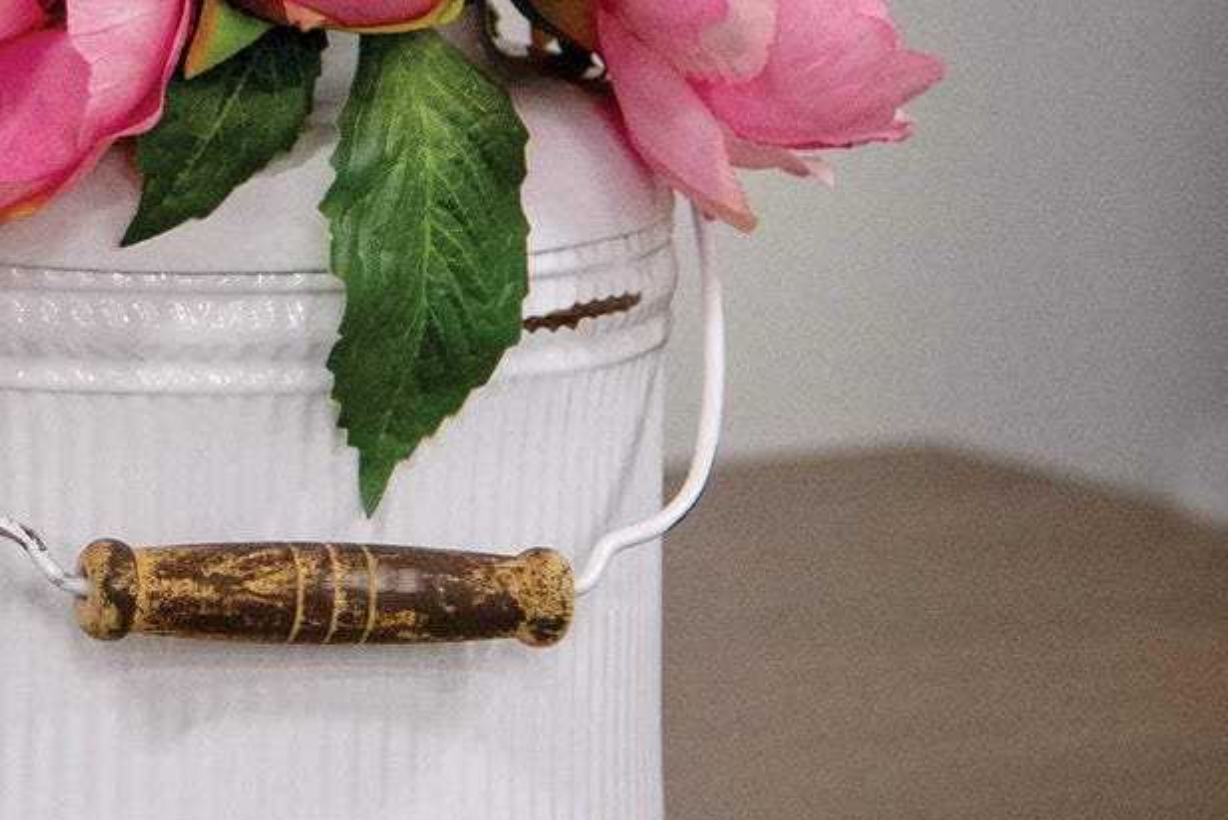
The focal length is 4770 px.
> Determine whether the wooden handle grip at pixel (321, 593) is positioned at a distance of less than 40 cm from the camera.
No.
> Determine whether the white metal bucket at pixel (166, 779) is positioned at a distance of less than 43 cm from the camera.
No.
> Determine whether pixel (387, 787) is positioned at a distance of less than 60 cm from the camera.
No.
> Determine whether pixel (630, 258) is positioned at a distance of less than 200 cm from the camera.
Yes.
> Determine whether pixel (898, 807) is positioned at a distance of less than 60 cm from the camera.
No.
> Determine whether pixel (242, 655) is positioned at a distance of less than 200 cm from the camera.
Yes.
